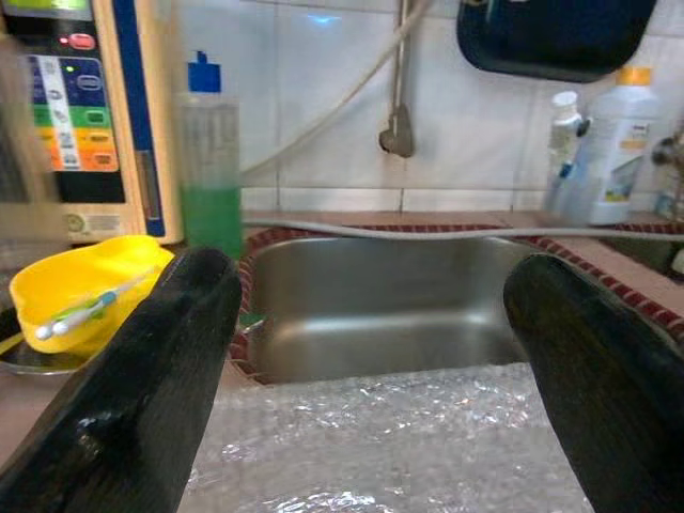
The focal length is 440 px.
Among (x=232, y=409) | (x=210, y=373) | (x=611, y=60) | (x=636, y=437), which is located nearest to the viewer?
(x=636, y=437)

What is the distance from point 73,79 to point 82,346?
247 mm

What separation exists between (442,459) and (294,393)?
0.09m

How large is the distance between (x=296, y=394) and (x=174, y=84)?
31.1cm

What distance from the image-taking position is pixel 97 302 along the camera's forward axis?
254mm

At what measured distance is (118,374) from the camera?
2.36 inches

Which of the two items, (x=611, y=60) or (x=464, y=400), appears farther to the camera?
(x=611, y=60)

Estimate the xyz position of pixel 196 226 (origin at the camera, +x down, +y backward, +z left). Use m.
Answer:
(-0.027, -0.437, 0.149)

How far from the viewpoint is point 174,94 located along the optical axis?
1.311 feet

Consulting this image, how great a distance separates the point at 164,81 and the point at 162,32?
4.2cm

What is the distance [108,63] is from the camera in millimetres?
369

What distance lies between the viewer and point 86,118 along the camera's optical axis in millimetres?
382

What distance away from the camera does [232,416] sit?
236mm

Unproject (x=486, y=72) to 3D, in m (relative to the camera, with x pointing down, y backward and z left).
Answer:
(-0.256, -0.608, -0.204)

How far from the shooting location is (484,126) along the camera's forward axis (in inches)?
25.13

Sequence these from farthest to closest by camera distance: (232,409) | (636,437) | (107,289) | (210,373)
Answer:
(107,289), (232,409), (210,373), (636,437)

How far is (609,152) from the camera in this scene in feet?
1.98

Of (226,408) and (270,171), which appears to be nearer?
(226,408)

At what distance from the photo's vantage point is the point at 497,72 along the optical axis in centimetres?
60.5

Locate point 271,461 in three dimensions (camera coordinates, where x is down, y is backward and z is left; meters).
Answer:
(0.102, -0.211, 0.035)

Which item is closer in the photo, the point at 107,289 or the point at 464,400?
the point at 464,400

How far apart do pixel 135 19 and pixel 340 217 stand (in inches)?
13.59

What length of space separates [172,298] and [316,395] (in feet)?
0.63
